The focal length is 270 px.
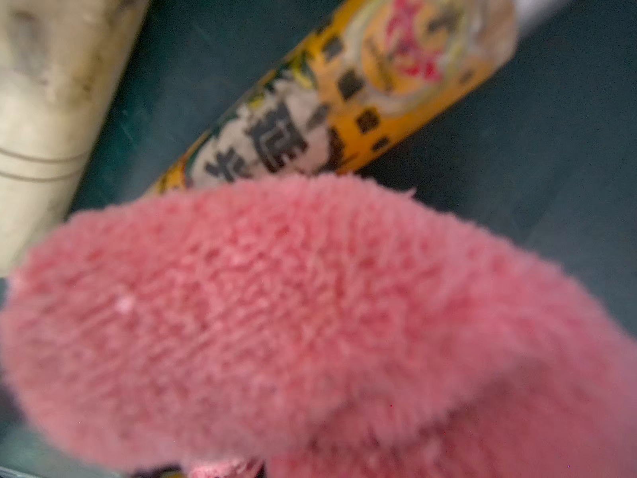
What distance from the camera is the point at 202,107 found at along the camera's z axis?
6.7cm

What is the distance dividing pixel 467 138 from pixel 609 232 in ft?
0.142

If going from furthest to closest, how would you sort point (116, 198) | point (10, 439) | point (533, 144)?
point (10, 439), point (116, 198), point (533, 144)

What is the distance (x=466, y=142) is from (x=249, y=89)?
52 mm

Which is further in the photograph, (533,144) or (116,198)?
(116,198)

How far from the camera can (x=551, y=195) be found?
0.064 m

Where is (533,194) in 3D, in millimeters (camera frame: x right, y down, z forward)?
(52, -10, 65)

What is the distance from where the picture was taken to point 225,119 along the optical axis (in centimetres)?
5.9

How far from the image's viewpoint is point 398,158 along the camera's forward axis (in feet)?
0.218

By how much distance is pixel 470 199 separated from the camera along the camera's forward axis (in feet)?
0.223

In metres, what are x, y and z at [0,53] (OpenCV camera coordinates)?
(-0.058, -0.032, 0.049)

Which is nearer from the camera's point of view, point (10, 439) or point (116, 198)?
point (116, 198)

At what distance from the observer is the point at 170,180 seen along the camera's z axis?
0.212ft

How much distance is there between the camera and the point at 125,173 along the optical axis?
0.266ft

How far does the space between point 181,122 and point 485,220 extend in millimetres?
83

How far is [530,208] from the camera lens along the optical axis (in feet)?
0.218

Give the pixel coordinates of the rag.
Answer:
[302,314]
